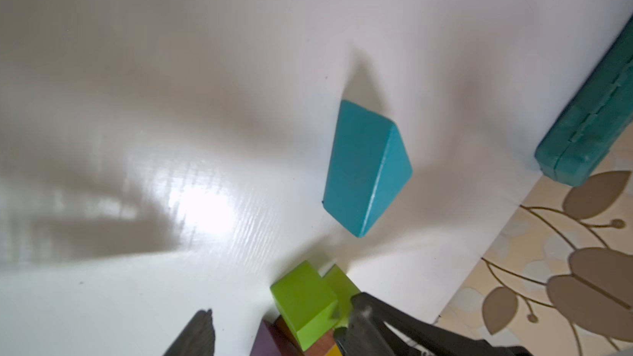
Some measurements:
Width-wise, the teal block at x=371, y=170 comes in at 0.040m.
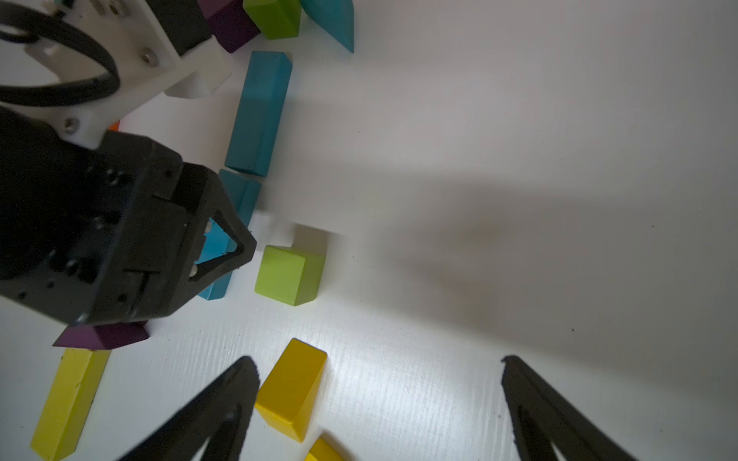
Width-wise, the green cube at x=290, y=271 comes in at 0.040m.
